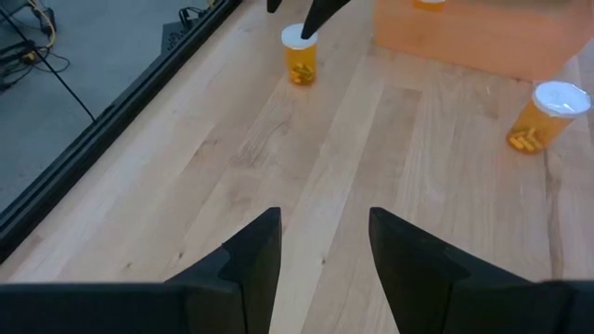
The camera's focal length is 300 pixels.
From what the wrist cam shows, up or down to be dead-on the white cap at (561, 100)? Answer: Up
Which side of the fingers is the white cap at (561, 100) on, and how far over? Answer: Right: 23.7 cm
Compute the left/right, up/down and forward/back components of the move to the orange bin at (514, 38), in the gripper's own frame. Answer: Right: 24.5 cm; up: 8.1 cm; forward: 29.1 cm
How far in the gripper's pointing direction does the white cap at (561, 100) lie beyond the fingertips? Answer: Approximately 19.1 cm
